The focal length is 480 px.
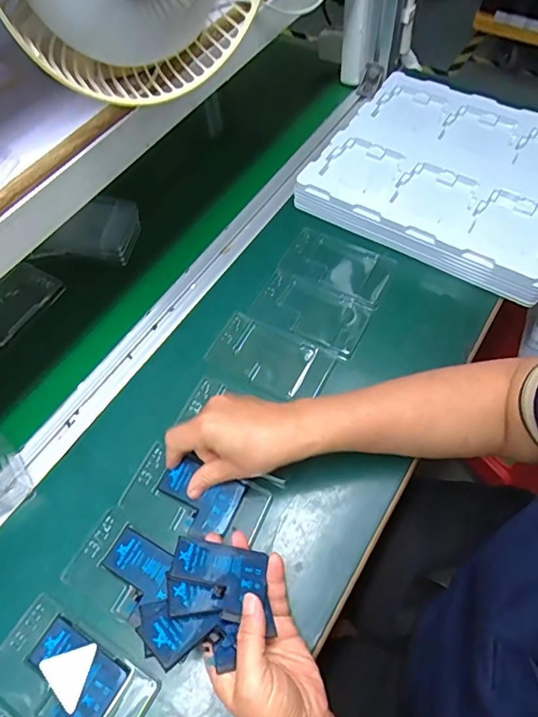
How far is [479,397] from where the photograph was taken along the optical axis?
16.17 inches

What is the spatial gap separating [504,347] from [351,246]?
0.353 m

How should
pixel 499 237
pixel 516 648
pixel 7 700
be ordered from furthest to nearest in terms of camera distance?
1. pixel 499 237
2. pixel 7 700
3. pixel 516 648

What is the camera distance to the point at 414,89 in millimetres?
698

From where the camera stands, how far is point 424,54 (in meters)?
2.008

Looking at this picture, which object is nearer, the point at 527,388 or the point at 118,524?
the point at 527,388

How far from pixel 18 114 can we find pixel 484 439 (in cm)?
47.8

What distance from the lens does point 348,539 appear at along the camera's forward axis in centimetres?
43.3

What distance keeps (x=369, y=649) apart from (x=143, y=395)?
1.355ft

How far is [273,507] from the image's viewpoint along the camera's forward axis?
45.4 cm

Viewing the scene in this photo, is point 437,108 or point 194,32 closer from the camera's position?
point 194,32

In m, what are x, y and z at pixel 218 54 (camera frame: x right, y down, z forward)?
(-0.041, -0.246, 0.392)

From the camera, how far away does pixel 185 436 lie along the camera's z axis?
0.416 metres

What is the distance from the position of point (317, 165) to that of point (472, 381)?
363mm

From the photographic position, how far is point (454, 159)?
0.651 meters

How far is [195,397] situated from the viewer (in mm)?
501

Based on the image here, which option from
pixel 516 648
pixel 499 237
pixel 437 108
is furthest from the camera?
pixel 437 108

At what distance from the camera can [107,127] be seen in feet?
1.306

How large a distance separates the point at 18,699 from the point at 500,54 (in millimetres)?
2366

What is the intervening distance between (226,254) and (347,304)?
0.175 m

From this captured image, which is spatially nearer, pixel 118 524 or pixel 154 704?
pixel 154 704

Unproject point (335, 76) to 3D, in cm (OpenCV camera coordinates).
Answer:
(10.6, -44.8, 76.9)

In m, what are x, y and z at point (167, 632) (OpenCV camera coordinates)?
(-0.074, 0.199, 0.351)
